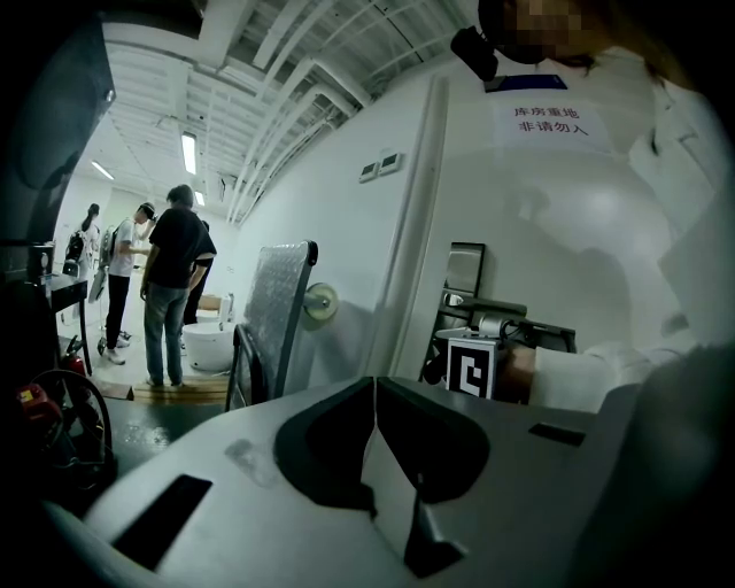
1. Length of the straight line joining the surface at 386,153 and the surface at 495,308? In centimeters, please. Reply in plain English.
The straight-line distance between the surface at 386,153 and the surface at 495,308 is 70.1 cm.
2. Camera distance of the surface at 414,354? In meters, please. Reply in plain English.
The surface at 414,354 appears at a camera distance of 0.365 m.
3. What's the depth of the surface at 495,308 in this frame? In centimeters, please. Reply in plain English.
The surface at 495,308 has a depth from the camera of 22.5 cm.
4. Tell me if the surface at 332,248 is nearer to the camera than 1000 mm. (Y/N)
Y.
